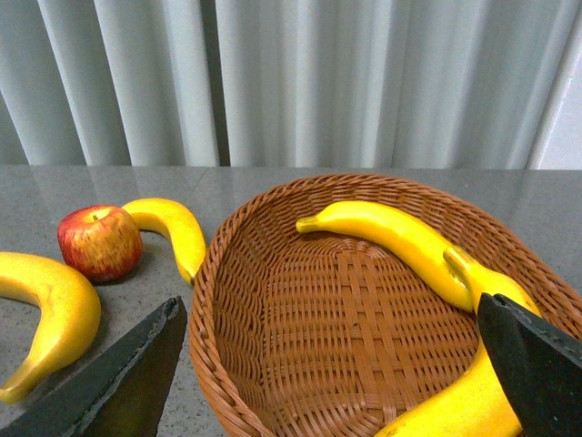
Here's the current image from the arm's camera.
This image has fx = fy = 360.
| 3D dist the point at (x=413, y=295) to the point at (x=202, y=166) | 44.4 cm |
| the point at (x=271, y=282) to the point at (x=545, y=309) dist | 21.4 cm |
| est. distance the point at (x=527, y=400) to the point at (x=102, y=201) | 54.2 cm |
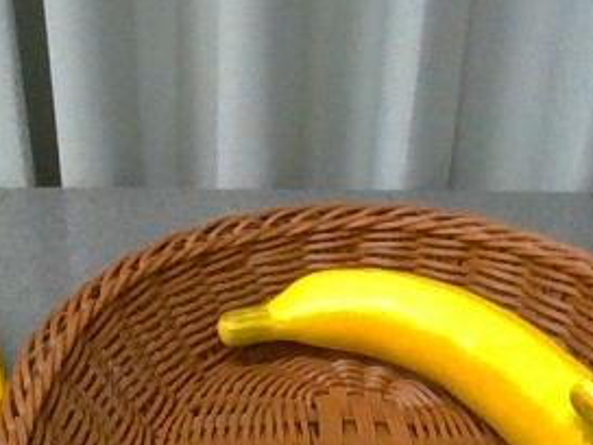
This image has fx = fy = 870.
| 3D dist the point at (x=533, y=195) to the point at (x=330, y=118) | 15.6 cm |
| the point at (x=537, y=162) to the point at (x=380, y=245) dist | 29.0 cm |
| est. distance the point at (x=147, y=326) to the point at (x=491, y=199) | 35.0 cm |
